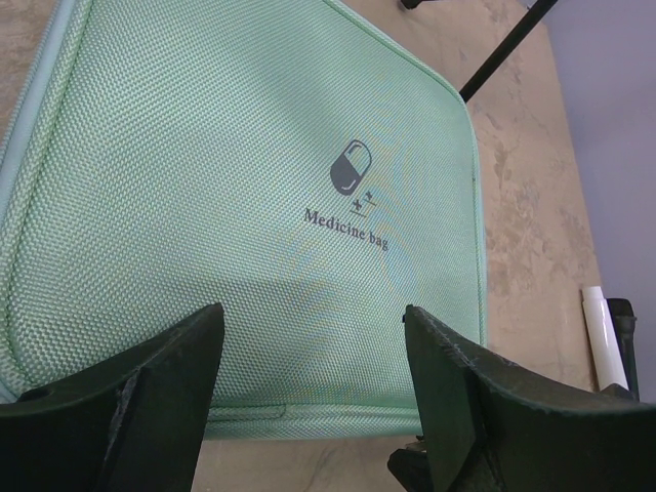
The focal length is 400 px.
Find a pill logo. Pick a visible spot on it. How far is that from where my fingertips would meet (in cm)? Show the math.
Where the fingertips would meet: pixel (312, 315), depth ≈ 14.8 cm
Pill logo: pixel (352, 164), depth ≈ 20.4 cm
Ahead = object depth − fingertip depth = 20.4 − 14.8 = 5.6 cm
Right of the fingertips ≈ 1.7 cm
Down from the fingertips ≈ -6.8 cm
Distance = √(ahead² + right² + down²) = √(5.6² + 1.7² + (-6.8)²) = 9.0 cm
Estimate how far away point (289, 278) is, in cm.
16.6
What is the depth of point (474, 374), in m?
0.084
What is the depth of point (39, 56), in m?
0.125
